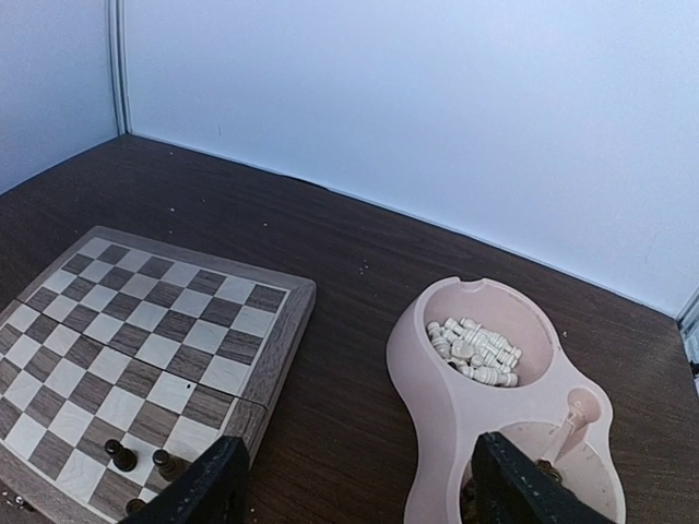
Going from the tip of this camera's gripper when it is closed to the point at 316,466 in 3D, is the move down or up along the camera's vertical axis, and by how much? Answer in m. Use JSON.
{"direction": "down", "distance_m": 0.093}

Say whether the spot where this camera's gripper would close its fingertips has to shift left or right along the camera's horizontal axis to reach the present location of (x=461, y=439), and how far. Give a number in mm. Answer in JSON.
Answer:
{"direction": "right", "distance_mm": 67}

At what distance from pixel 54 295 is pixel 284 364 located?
0.24 meters

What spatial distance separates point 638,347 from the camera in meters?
0.36

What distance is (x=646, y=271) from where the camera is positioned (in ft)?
1.45

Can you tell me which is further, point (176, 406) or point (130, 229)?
point (130, 229)

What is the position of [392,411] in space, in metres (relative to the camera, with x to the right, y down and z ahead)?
(0.030, 0.122, 0.280)

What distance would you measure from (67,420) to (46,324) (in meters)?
0.11

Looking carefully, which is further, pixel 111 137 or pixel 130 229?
pixel 111 137

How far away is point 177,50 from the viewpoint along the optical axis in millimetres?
574

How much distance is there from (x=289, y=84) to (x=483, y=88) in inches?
11.53

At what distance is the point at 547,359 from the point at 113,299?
39.3 centimetres

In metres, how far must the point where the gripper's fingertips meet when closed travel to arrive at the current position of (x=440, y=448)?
0.16

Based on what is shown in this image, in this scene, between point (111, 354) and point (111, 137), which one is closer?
point (111, 354)

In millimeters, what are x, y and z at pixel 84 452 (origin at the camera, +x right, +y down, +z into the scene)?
(-183, 131, 181)

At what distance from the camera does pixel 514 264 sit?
47.0 cm

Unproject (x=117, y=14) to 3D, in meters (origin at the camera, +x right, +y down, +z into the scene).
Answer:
(-0.511, -0.526, 0.561)

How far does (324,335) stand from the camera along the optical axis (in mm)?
334

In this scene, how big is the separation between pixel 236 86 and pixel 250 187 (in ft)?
0.64

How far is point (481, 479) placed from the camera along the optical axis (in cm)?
8.9

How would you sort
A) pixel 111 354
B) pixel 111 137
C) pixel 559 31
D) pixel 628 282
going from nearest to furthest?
pixel 111 354 → pixel 559 31 → pixel 628 282 → pixel 111 137

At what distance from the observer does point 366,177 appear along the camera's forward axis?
0.56m

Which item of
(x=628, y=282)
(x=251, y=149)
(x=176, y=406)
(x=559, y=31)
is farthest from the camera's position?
(x=251, y=149)

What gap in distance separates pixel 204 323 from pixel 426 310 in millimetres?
192

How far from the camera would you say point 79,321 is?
0.26 metres

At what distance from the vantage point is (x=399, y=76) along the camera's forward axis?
18.29 inches

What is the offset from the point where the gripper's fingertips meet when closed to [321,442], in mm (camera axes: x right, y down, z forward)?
(-26, 81, 158)
